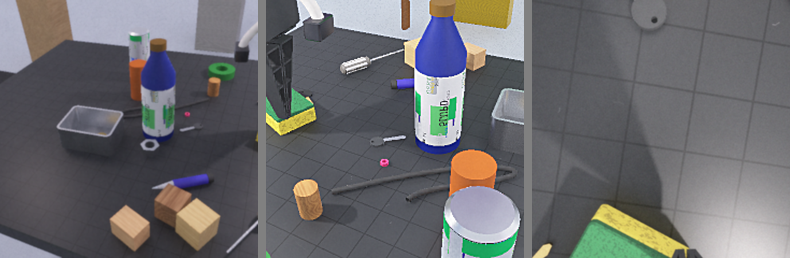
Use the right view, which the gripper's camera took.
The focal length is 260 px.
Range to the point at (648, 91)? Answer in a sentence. I'd say 156 mm.
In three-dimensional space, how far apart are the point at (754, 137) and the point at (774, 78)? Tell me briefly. Roughly 38 mm in a straight line.
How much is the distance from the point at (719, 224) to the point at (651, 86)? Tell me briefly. ~96 mm
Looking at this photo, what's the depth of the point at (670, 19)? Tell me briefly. 154 mm from the camera.
